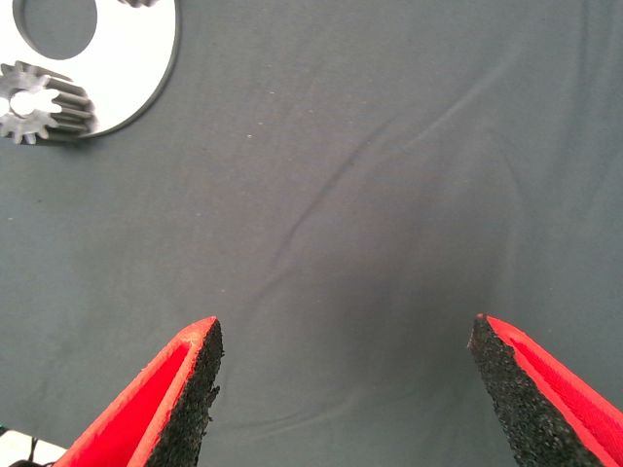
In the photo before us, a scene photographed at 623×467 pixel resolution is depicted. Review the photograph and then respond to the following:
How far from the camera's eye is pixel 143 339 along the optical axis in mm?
250

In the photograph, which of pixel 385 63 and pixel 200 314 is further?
pixel 200 314

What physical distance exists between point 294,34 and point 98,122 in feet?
0.415

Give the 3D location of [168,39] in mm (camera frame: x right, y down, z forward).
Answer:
(-83, -114, 211)

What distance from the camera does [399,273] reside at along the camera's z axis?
23.8 centimetres

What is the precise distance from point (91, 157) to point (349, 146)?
160 mm

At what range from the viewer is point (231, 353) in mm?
251

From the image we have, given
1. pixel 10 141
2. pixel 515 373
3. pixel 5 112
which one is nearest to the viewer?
pixel 515 373

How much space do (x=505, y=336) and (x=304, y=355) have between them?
0.181 m

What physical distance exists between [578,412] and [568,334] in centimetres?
20.9

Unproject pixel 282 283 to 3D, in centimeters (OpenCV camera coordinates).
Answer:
(-2.1, 2.8, 24.2)

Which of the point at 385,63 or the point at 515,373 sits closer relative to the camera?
the point at 515,373

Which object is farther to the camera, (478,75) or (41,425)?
(41,425)

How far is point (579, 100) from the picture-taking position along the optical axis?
0.216 meters

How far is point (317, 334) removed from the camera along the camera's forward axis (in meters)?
0.247

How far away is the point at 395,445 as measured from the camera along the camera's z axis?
0.258 metres

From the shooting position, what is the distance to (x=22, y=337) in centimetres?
25.3

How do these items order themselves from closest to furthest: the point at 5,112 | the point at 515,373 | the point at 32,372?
the point at 515,373, the point at 5,112, the point at 32,372

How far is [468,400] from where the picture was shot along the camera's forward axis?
25.0 cm

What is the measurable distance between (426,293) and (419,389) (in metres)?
0.067

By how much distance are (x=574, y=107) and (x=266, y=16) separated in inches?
7.37

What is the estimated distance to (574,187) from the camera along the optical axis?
22.4 centimetres

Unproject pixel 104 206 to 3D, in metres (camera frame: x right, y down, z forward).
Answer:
(-0.133, -0.021, 0.235)
